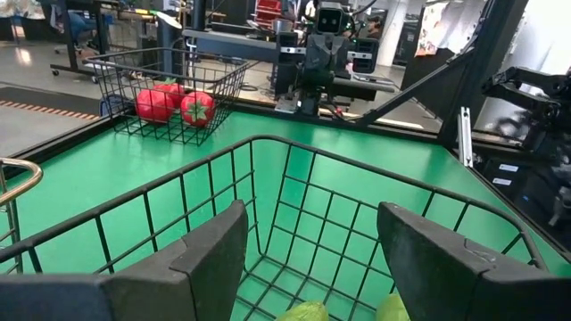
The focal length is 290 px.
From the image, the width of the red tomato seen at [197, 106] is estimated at 64 mm.
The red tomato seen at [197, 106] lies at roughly 574 mm from the camera.
